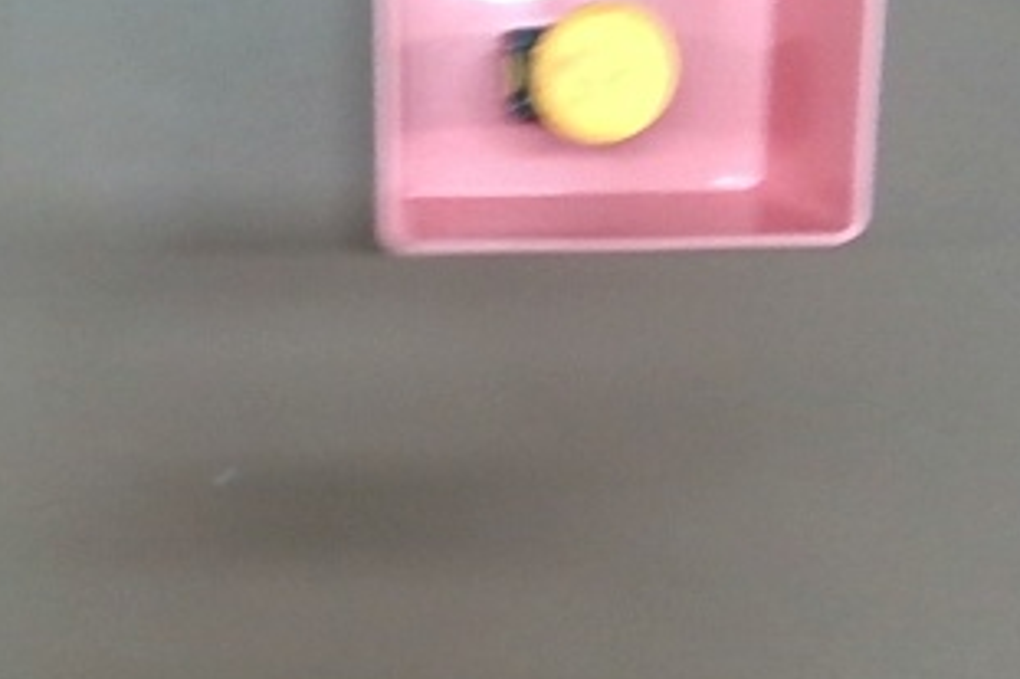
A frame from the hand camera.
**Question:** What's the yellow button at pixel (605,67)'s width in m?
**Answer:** Approximately 0.042 m.

